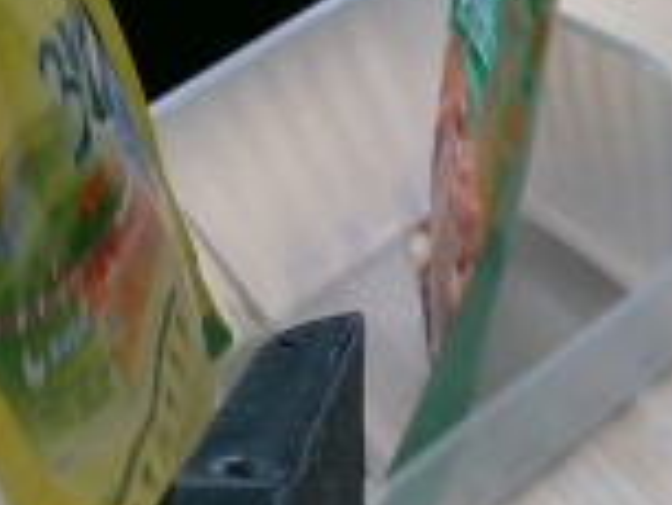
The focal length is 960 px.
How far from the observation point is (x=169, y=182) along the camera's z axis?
32.3 centimetres

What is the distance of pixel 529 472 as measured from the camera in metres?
0.266

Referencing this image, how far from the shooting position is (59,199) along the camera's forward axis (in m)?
0.196

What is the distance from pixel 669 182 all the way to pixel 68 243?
15.5cm

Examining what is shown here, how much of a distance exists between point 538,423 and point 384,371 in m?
0.085

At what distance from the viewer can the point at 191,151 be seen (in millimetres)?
322

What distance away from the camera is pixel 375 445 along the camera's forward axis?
11.99 inches

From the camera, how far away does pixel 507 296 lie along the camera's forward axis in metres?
0.329

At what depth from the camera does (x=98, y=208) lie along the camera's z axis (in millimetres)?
213

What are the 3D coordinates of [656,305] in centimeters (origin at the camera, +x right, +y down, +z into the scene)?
(8.6, 1.4, 24.9)

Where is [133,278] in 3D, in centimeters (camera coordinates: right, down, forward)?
(-4.5, 0.6, 22.8)

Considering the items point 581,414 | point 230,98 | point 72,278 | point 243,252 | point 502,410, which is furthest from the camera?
point 243,252

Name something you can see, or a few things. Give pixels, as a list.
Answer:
- clear plastic bin (603, 261)

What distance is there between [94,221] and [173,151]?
113mm

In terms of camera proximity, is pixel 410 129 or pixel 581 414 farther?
pixel 410 129

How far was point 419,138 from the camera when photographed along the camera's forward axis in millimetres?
356

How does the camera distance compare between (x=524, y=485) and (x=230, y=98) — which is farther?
(x=230, y=98)

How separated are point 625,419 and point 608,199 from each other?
0.231ft
